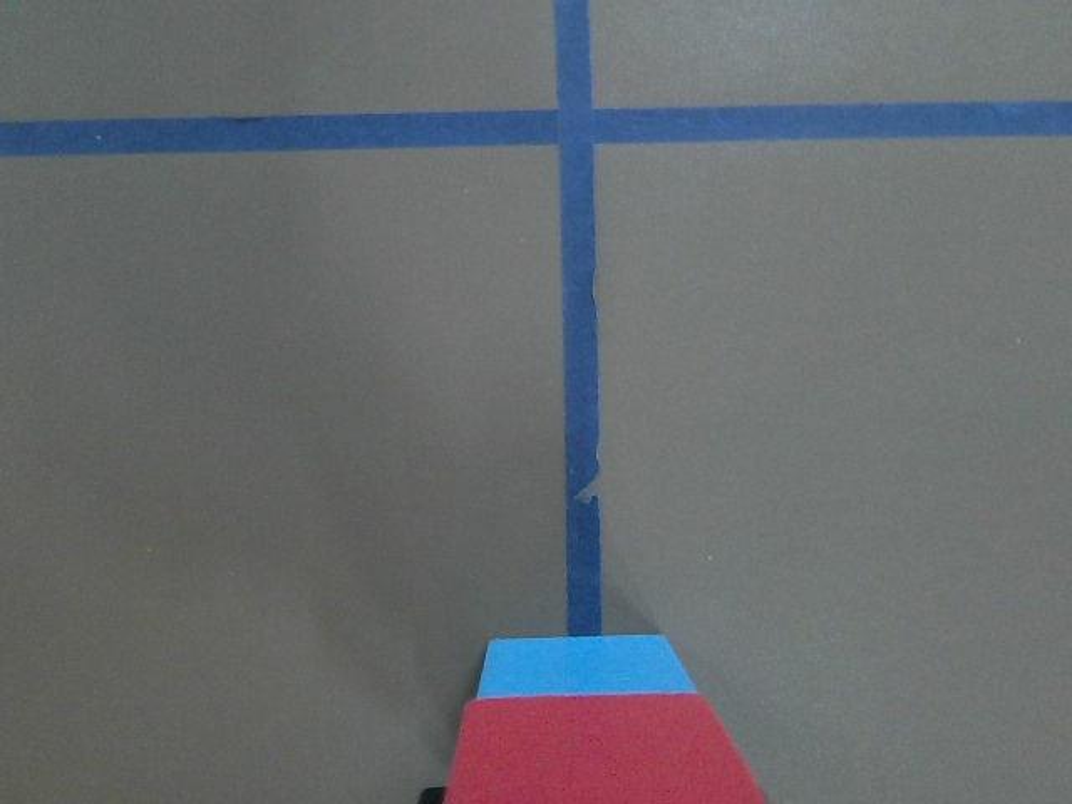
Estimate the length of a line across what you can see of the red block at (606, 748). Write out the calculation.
Physical size ~ 5.2 cm
Opposite edges: (458, 748), (734, 748)
Size in pixels = 734 - 458 = 276 px
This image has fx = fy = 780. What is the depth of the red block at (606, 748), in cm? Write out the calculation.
Distance = focal length * physical size / size in pixels = 780 * 5.2 / 276 = 14.7 cm
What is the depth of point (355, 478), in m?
0.22
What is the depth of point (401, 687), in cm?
22.3
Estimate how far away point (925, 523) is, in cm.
22.4
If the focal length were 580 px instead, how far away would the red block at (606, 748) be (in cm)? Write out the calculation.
Distance = focal length * physical size / size in pixels = 580 * 5.2 / 276 = 10.9 cm
